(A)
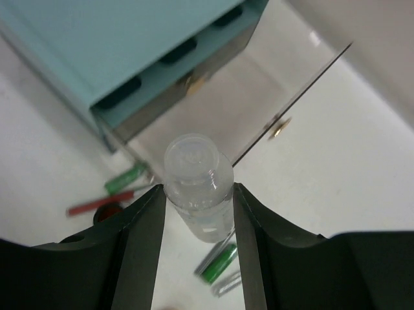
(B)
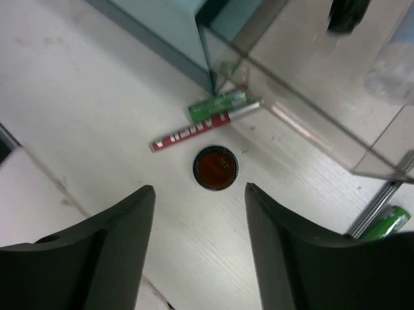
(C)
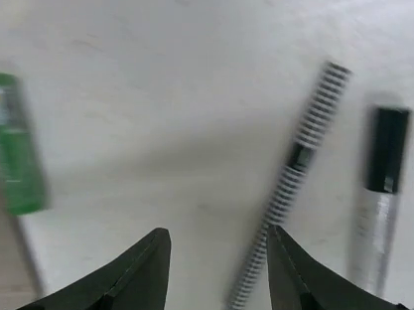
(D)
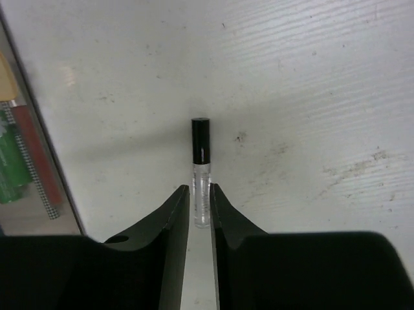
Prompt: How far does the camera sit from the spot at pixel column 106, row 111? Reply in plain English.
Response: Close to 8.3 inches.

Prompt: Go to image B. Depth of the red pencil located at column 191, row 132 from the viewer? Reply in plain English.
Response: Estimated at 11.3 inches.

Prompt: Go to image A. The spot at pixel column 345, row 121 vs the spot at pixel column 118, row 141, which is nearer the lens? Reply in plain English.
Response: The spot at pixel column 118, row 141 is nearer.

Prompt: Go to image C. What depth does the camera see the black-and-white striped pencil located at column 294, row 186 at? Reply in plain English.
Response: Close to 6.8 inches.

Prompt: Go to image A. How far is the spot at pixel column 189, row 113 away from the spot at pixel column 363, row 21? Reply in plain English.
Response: My estimate is 15.3 inches.

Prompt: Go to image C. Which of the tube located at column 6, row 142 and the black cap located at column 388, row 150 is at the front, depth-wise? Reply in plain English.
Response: It looks like the black cap is nearer.

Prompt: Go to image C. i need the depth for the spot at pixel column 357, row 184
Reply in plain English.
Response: 6.6 inches, roughly.

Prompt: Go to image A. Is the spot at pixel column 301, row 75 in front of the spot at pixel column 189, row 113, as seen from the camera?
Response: No.

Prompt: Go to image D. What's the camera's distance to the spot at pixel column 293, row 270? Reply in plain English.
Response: The spot at pixel column 293, row 270 sits about 1.2 inches away.

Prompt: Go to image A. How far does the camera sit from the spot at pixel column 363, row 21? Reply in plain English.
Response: Somewhere near 19.5 inches.

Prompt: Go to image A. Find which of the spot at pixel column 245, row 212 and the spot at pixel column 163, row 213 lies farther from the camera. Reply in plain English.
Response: Probably the spot at pixel column 163, row 213.

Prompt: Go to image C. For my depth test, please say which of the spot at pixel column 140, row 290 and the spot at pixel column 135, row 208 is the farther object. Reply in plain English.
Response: My answer is the spot at pixel column 135, row 208.

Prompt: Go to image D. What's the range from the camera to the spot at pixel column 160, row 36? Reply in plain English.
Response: About 7.3 inches.

